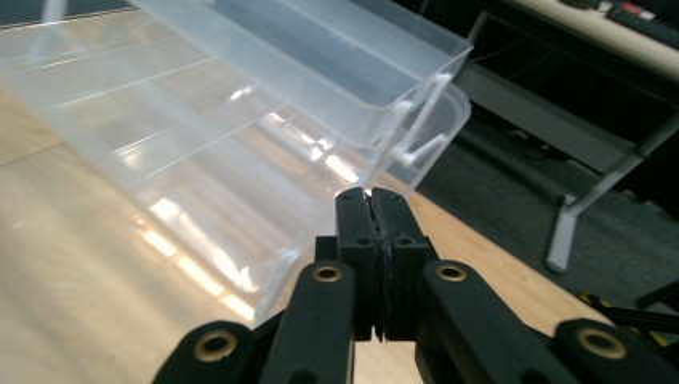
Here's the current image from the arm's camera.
The distance between the lens and the surface at x=239, y=136 is 41 centimetres.
The surface at x=663, y=247 sits 158 centimetres from the camera.
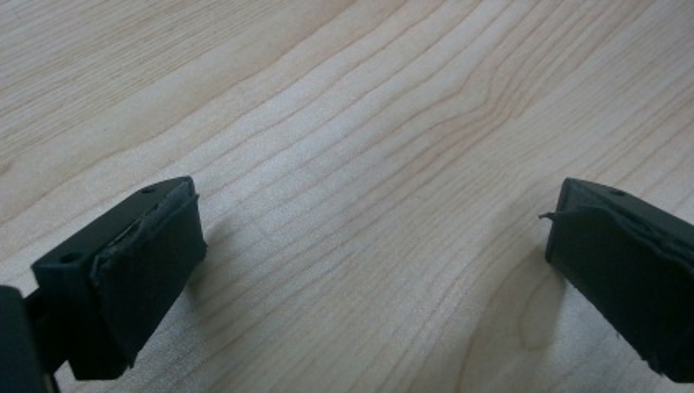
The distance between the lens and the surface at x=311, y=148 is 11 centimetres.
The surface at x=485, y=295 sits 9 centimetres from the camera.
